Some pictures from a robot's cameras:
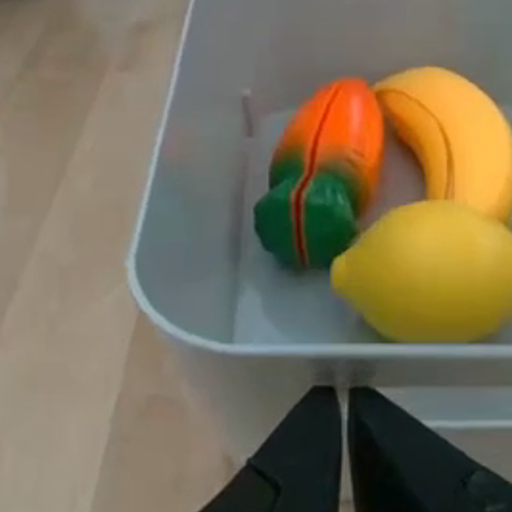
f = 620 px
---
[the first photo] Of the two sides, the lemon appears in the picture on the right.
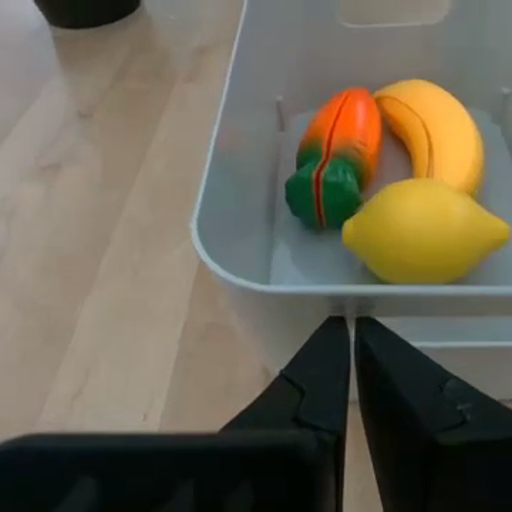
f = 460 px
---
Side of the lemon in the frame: right.
